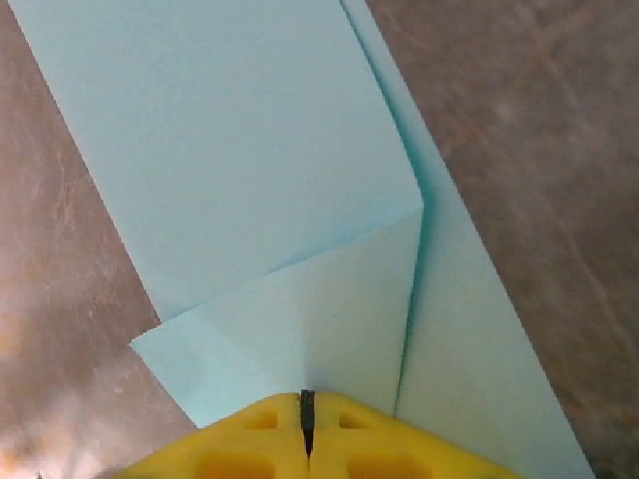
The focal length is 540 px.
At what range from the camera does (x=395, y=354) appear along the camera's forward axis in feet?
0.24

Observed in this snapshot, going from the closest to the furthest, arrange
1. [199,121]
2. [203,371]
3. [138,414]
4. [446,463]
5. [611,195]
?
[611,195] → [446,463] → [199,121] → [203,371] → [138,414]

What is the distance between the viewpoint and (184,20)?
0.284ft

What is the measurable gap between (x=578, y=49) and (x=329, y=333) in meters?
0.05

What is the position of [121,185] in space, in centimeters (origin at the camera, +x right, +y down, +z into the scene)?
(-4.8, -1.3, 13.1)

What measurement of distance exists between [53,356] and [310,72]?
0.920ft

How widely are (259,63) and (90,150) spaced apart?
0.271ft

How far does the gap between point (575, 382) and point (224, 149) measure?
6.2 cm

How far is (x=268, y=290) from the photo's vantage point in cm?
9.3

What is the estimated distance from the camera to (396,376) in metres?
0.08

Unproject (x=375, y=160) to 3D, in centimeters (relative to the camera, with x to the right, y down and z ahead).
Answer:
(0.7, -1.0, 6.5)

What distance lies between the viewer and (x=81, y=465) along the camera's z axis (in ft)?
1.14

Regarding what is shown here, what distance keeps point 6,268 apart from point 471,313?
0.33m

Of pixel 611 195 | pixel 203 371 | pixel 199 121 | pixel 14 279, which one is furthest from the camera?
pixel 14 279

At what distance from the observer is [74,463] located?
1.198 feet

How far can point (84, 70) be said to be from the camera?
0.13 m

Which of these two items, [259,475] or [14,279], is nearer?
[259,475]

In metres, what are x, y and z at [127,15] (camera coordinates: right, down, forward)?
(-0.037, -0.042, 0.101)

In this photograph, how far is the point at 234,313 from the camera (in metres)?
0.11

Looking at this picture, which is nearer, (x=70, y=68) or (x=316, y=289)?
(x=316, y=289)

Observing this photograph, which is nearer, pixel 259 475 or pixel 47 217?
pixel 259 475

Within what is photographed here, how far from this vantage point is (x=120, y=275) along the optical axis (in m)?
0.16
